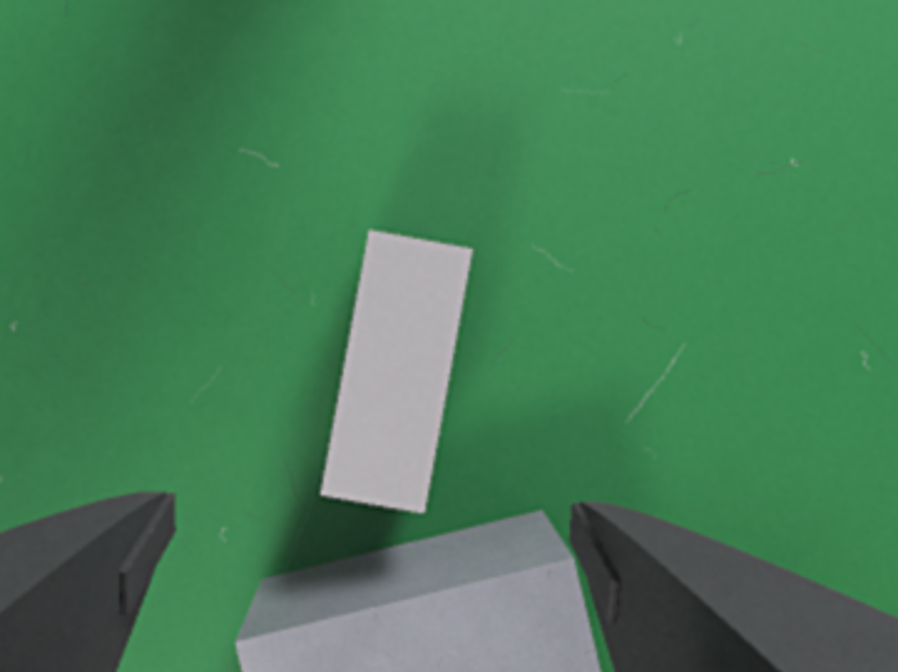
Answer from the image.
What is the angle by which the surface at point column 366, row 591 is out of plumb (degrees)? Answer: 0 deg
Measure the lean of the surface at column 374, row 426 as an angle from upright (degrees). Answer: 90 deg
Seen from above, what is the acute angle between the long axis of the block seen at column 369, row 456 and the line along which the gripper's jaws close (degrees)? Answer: 81 deg
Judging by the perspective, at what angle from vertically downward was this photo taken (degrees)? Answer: 6 deg
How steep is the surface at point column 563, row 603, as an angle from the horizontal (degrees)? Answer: 0 deg
